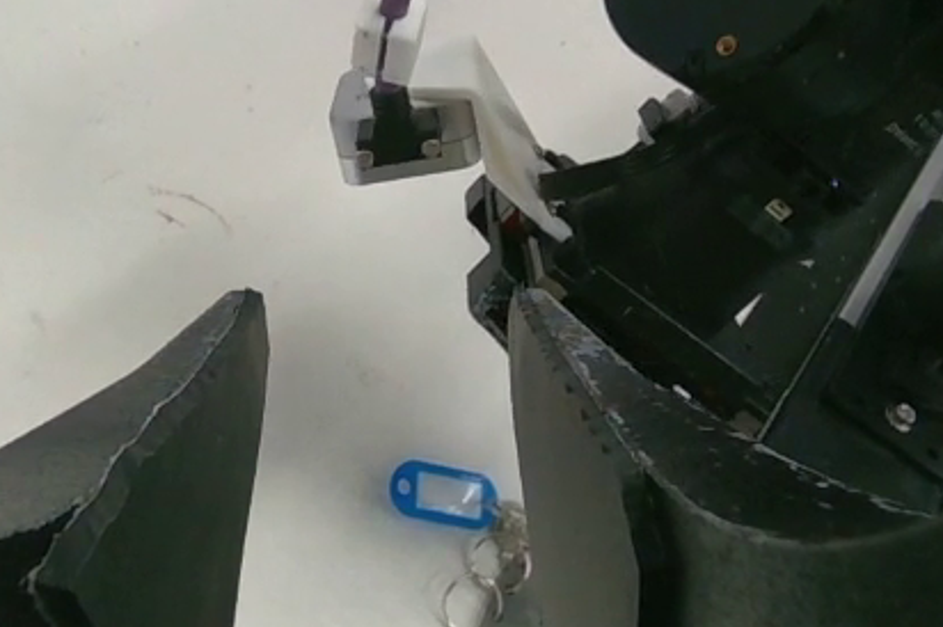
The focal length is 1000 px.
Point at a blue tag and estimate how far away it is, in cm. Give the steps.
Location: (438, 495)
Edge pixels: (391, 483), (498, 506)
Size in the image = √((498 − 391)² + (506 − 483)²) = 109 px
True size ≈ 4.5 cm
Distance from the camera = focal length × true size / size in the image = 1000 × 4.5 / 109 = 41.3 cm
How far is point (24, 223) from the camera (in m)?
0.441
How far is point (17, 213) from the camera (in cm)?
44.3
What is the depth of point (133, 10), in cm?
55.1
